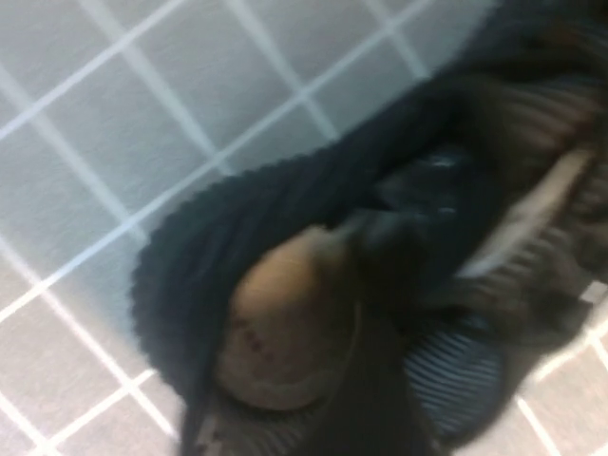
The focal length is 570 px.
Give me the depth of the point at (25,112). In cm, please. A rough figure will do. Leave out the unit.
19
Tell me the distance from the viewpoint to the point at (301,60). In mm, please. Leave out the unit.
200
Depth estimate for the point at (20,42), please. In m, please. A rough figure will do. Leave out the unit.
0.19
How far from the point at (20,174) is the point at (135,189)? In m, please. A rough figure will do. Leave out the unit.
0.04
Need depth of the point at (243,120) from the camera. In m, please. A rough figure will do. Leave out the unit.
0.20
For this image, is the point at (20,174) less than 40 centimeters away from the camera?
yes
